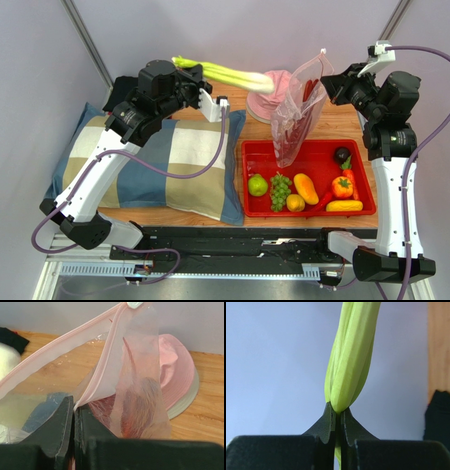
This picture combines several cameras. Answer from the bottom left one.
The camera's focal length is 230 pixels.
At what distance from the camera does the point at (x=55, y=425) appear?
The camera is 3.7 inches from the point at (x=55, y=425).
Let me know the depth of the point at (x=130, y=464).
The point at (x=130, y=464) sits about 1.3 inches away.
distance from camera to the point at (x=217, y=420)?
22.9 inches.
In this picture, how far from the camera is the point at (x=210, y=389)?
Estimated at 24.7 inches.
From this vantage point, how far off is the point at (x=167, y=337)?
I'd say 22.6 inches.
